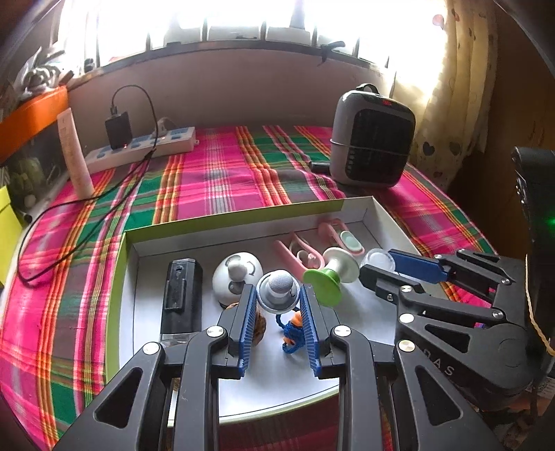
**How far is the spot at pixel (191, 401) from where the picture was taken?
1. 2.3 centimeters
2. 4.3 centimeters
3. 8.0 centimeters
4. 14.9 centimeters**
2

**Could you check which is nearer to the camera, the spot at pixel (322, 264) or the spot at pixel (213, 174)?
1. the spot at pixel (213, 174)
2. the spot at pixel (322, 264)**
2

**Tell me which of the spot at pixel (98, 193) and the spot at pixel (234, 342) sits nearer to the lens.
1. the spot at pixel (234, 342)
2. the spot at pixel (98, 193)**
1

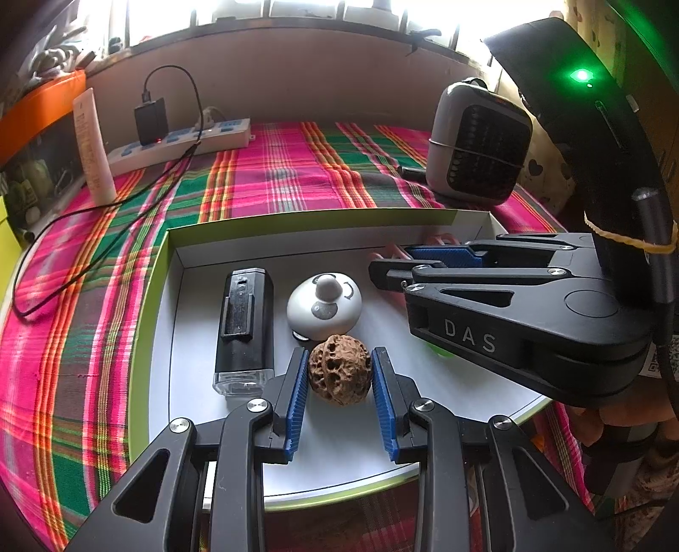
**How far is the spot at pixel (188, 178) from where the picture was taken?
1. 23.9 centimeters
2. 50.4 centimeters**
1

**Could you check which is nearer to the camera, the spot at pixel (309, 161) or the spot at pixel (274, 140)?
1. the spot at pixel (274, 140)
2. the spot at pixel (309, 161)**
2

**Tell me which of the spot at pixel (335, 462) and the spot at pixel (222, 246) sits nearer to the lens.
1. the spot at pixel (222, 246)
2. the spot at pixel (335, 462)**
2

